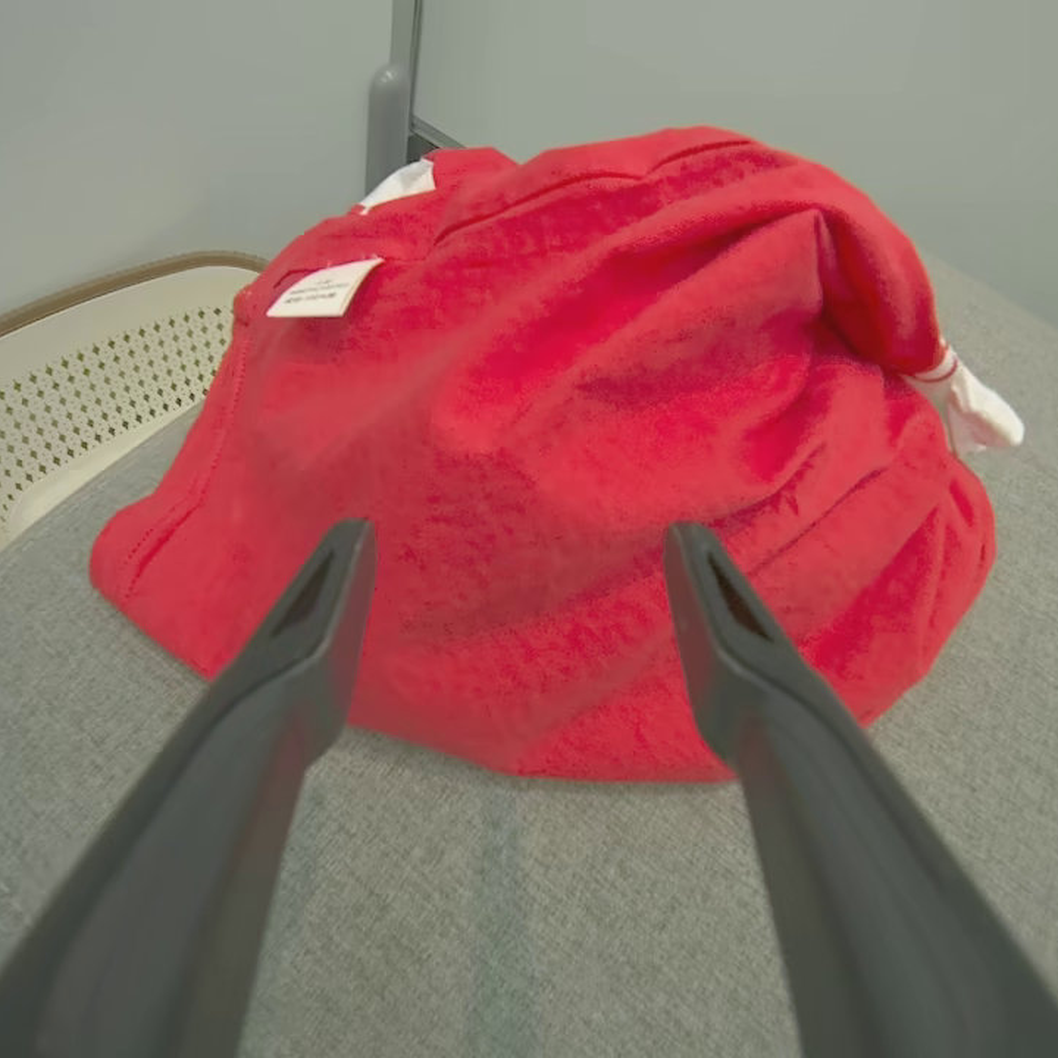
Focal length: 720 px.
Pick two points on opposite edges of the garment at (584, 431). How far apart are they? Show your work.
Actual span ≈ 16.5 cm
Endpoints: (474, 760), (686, 129)
Apparent span = √((686 - 474)² + (760 - 129)²) = 666 px
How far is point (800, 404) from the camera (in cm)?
16.7
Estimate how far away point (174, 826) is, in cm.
6.3
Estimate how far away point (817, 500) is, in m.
0.161
